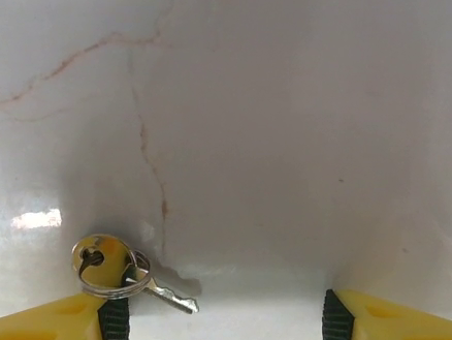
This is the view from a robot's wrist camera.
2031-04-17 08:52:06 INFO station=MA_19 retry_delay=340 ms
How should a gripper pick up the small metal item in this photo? Close the fingers firmly around it and lift slowly, since its loose metal parts can shift or slip.
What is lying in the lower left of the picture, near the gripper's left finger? It is a key on a metal ring.
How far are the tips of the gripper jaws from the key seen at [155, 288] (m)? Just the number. 0.017
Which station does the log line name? MA_19
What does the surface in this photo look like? It is a shiny, pale surface with reddish-brown veins, like marble.
